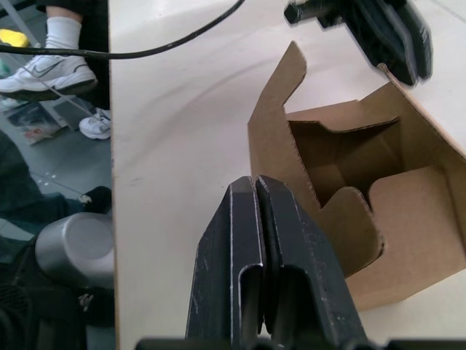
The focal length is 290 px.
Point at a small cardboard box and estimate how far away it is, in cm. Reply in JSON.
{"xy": [369, 213], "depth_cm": 7.2}
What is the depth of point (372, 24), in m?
0.169
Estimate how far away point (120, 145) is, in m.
0.250
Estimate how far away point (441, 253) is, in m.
0.103
